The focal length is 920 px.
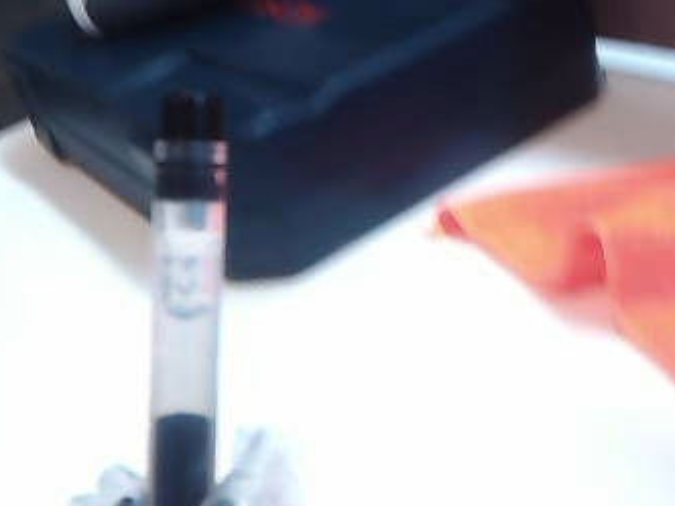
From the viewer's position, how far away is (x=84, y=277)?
1.750 ft

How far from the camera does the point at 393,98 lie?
46.8 centimetres

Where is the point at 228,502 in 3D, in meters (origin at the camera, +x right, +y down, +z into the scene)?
(-0.011, 0.025, 0.094)

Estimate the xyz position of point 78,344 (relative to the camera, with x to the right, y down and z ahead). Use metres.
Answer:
(-0.134, 0.047, 0.477)

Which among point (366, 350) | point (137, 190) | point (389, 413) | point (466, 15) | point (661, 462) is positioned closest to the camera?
point (661, 462)

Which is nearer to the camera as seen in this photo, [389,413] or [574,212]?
[389,413]

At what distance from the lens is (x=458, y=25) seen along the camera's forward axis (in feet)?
1.59

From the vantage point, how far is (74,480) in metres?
0.39

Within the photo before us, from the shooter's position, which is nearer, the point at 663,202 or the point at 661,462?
the point at 661,462

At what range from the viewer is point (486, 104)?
20.07 inches

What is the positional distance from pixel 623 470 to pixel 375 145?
0.20 meters

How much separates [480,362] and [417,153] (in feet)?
0.46

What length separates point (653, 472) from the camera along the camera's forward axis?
32.9cm

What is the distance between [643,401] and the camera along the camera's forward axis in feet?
1.17

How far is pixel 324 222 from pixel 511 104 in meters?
0.13

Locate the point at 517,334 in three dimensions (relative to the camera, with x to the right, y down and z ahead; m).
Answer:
(0.075, 0.034, 0.404)

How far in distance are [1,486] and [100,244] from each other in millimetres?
195

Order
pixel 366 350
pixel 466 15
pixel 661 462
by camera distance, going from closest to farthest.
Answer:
pixel 661 462 → pixel 366 350 → pixel 466 15

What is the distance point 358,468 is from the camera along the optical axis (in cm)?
36.1

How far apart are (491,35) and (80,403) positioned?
28.2cm

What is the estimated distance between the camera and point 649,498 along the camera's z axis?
32.1 cm

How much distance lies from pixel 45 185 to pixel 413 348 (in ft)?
1.18

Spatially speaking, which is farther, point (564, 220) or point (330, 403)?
point (564, 220)
